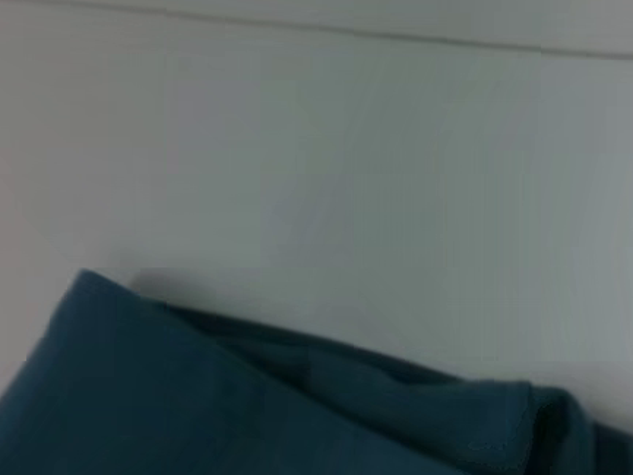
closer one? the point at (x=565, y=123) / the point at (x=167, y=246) I'd say the point at (x=565, y=123).
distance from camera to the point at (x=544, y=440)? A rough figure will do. About 0.30 m from the camera.
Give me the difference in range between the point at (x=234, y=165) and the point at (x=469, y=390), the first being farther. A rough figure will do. The point at (x=234, y=165) is 0.11 m farther back.
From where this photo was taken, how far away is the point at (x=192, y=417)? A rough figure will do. The camera is 0.35 m from the point at (x=192, y=417).
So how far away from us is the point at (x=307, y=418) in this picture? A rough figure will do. It's roughly 0.33 m from the lens.
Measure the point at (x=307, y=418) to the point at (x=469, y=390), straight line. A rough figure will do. 0.06 m or so.
